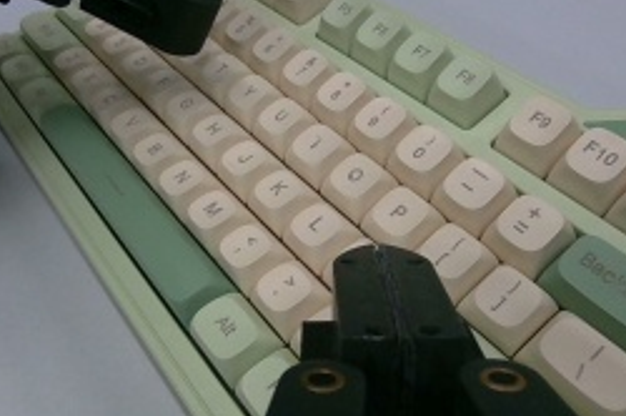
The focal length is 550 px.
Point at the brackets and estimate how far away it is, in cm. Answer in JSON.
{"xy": [451, 256], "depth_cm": 14.1}
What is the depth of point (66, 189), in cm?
19.1
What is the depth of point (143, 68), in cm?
21.1
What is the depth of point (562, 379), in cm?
12.0
